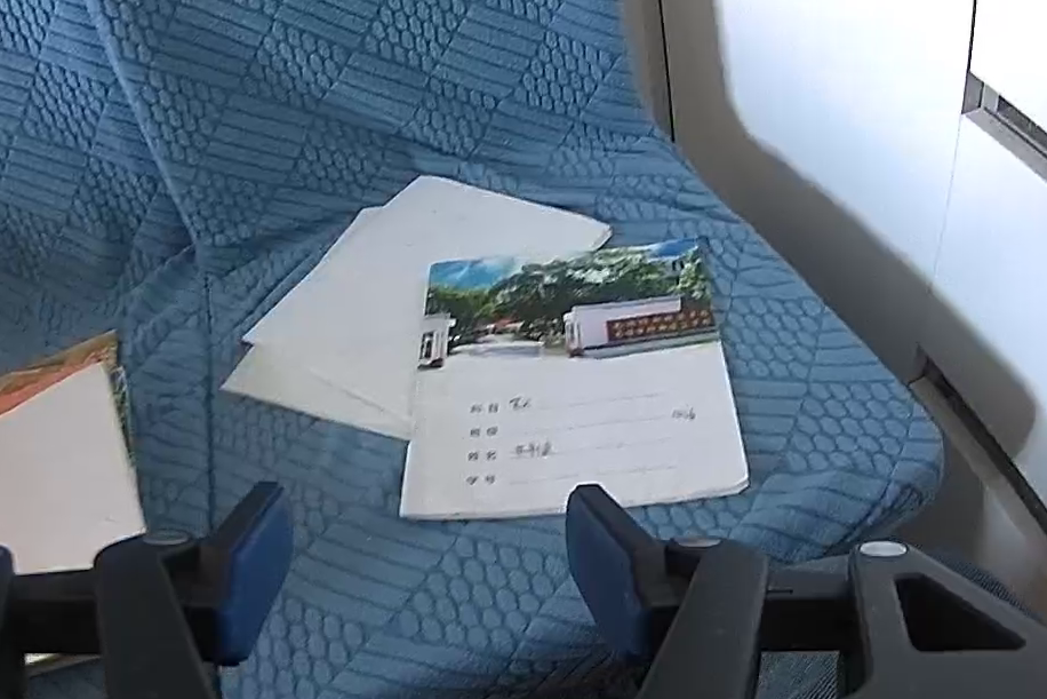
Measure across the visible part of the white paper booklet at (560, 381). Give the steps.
Physical size ≈ 17.0 cm
Endpoints: (415, 395), (724, 367)
Apparent size = √((724 − 415)² + (395 − 367)²) = 310 px
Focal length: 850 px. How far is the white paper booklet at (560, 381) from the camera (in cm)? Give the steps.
Depth = focal length × physical size / apparent size = 850 × 17.0 / 310 = 46.6 cm
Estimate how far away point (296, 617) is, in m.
0.379
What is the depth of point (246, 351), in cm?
54.2
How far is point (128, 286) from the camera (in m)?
0.622
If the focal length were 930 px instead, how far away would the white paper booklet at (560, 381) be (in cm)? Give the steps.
Depth = focal length × physical size / apparent size = 930 × 17.0 / 310 = 51.0 cm
